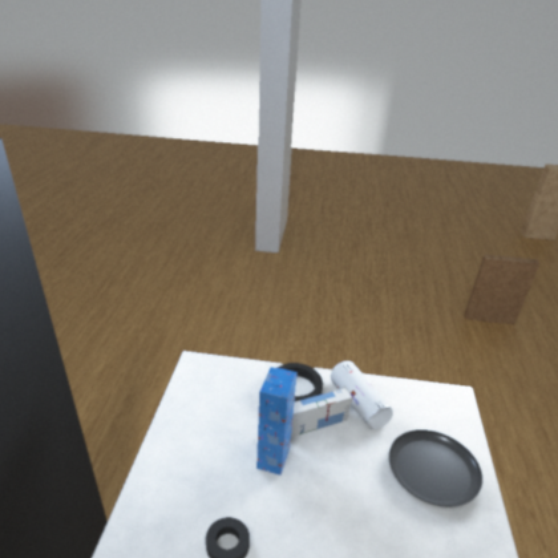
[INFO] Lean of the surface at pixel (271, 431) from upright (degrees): 0
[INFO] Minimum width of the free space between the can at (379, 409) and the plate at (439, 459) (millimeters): 32
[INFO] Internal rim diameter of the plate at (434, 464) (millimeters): 144
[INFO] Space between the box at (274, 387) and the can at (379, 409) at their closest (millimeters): 138
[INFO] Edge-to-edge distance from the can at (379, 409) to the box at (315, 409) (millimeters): 12
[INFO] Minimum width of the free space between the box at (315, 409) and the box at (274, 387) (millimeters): 16
